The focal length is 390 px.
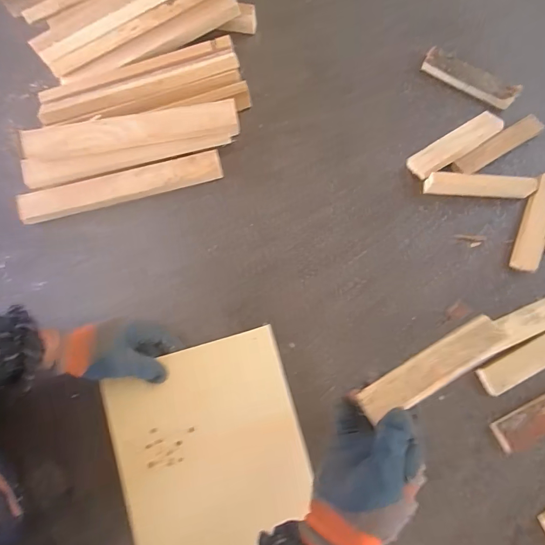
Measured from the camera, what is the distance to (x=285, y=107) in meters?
0.627

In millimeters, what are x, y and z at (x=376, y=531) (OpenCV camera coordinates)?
(88, 218, 312)

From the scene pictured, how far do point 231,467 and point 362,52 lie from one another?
0.677m

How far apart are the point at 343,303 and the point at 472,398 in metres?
0.224

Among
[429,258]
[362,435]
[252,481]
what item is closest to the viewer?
[362,435]

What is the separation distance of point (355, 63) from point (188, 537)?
0.747 meters

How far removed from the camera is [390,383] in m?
0.363

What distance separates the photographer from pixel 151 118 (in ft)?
1.866

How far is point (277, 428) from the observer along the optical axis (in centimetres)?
51.8

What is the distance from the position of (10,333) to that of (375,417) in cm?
39.7

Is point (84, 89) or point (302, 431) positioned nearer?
point (302, 431)

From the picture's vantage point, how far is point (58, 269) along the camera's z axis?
59.7 cm

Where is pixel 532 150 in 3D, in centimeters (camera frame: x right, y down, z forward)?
(41.9, -19.5, 60.3)

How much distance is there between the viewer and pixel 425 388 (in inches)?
13.82

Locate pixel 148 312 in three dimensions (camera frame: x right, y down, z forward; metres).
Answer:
(-0.174, 0.058, 0.556)

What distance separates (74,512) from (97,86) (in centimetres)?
61.7

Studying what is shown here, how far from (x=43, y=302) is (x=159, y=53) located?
420 millimetres

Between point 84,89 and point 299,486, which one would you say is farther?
point 84,89

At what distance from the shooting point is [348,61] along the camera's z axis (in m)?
0.648

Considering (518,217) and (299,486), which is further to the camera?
(518,217)

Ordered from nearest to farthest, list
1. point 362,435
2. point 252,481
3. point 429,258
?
1. point 362,435
2. point 252,481
3. point 429,258

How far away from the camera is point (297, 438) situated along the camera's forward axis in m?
0.518

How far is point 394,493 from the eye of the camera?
311 mm
